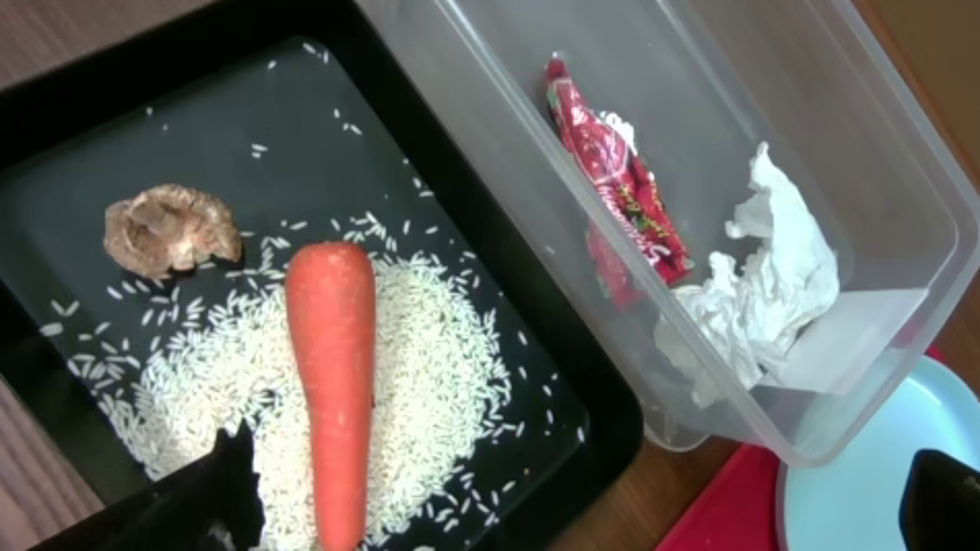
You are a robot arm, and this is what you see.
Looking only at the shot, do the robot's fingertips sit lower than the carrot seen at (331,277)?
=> Yes.
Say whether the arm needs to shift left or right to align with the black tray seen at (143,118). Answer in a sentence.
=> To reach the black tray, the hand has to go left.
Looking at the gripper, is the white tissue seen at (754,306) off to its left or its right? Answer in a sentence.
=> Horizontally, the white tissue seen at (754,306) is offset from the gripper to the right.
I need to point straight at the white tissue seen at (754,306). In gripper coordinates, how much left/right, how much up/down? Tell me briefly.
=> The gripper should go 8.5 centimetres right and 10.1 centimetres down.
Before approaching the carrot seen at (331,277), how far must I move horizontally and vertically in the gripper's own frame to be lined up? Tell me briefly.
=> Shift 10.3 centimetres left and 5.9 centimetres down.
